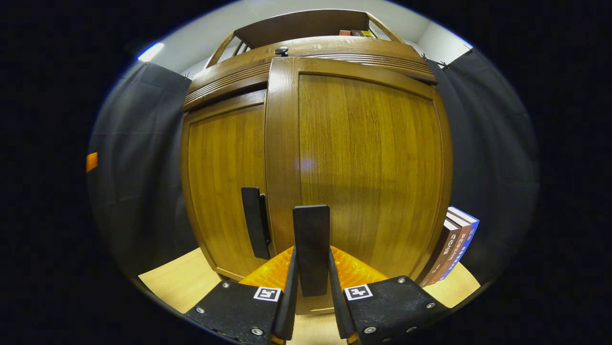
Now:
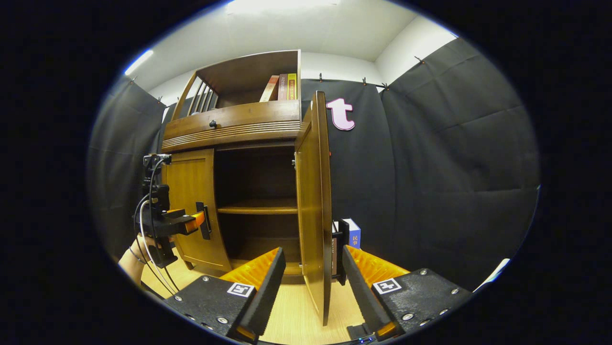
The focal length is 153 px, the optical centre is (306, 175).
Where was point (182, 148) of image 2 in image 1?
[218, 95]
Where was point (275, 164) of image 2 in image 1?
hidden
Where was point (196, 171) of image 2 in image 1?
[243, 128]
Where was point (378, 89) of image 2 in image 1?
[440, 66]
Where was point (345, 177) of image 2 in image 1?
hidden
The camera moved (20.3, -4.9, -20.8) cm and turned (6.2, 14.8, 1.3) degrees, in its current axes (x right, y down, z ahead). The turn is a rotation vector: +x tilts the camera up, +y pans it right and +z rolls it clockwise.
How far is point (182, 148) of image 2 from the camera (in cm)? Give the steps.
In image 1: (218, 95)
Lens distortion: too large to triangulate
Estimated depth ≈ 40.6 cm
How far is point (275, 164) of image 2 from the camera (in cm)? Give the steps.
In image 1: hidden, so can't triangulate
Estimated depth ≈ 82.6 cm
